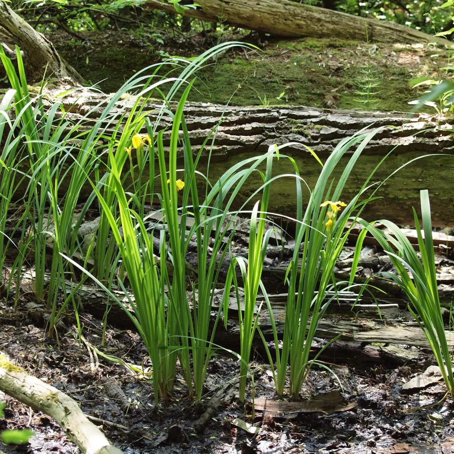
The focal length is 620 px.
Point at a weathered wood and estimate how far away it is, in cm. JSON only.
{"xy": [232, 334], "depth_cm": 239.3}
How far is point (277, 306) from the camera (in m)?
2.573
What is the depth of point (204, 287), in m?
2.029
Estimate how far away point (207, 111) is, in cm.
314.9
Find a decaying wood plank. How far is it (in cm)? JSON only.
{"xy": [306, 406], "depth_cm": 210.8}
